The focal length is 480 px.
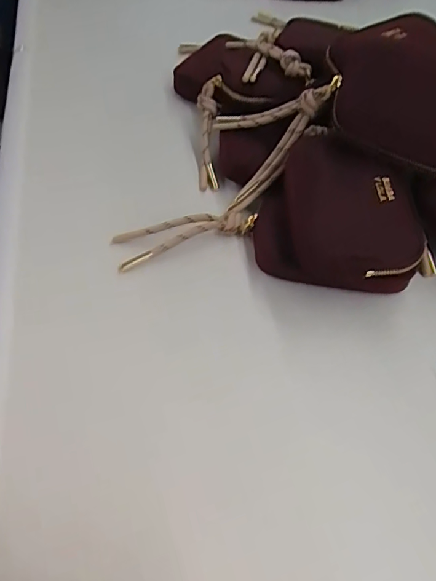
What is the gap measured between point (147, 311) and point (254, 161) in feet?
0.475

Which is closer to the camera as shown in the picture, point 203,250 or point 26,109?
point 203,250

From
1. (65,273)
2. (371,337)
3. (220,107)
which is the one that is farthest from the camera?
(220,107)

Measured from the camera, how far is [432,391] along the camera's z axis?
29.8cm

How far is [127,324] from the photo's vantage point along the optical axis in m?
0.348

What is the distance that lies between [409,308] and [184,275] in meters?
0.159

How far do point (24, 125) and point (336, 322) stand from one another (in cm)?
33.6

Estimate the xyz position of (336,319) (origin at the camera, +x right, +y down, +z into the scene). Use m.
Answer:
(0.083, 0.020, 0.332)

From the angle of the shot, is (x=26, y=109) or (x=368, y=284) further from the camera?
(x=26, y=109)

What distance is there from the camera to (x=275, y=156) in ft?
1.183

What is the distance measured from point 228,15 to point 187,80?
370mm

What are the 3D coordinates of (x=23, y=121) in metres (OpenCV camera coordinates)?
(-0.182, -0.158, 0.448)

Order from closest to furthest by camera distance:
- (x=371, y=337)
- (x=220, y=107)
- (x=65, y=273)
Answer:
(x=371, y=337), (x=65, y=273), (x=220, y=107)

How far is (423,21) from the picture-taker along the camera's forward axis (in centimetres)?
37.7

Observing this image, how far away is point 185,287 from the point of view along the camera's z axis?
344mm

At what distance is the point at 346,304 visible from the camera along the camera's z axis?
332 millimetres

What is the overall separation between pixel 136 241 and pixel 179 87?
0.627 feet

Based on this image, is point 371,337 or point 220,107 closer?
point 371,337

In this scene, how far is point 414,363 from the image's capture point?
0.306m

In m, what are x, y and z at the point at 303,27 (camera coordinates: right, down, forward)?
(0.079, -0.244, 0.438)

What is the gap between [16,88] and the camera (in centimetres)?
46.2

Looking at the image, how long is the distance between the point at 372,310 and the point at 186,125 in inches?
9.76

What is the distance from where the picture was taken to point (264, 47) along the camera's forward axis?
41.5 cm
